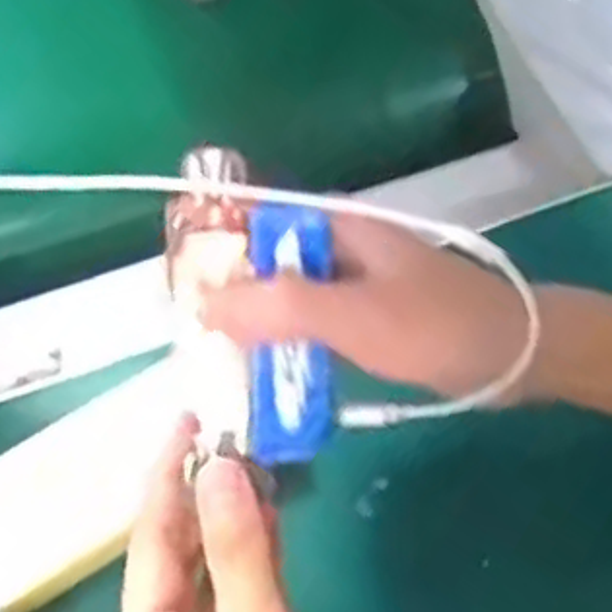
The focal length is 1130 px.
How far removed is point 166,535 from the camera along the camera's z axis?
361mm

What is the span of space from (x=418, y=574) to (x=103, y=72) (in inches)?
12.22

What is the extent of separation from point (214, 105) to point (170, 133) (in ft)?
0.09

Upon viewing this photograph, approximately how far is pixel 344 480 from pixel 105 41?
0.28 m

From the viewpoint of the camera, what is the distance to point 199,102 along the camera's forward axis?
0.60 meters

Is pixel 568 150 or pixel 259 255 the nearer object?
pixel 259 255

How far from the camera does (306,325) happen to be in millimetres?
342

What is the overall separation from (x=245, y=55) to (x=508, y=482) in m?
0.28

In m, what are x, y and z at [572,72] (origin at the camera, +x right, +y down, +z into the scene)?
(0.135, -0.118, 0.558)

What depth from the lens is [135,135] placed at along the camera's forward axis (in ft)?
1.96

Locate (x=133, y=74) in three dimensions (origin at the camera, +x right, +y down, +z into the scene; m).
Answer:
(-0.093, -0.123, 0.598)

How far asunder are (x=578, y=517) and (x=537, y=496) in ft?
0.06

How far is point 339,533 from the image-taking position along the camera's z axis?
0.46 m

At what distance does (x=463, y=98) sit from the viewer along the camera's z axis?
2.012 ft

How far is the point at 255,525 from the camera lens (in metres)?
0.35

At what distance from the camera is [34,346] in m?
0.51

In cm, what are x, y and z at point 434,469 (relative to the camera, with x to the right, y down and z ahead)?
(5.1, 6.4, 46.2)

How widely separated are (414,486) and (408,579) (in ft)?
0.12

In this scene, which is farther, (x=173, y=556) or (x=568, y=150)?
(x=568, y=150)

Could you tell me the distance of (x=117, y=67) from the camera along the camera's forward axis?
1.965ft
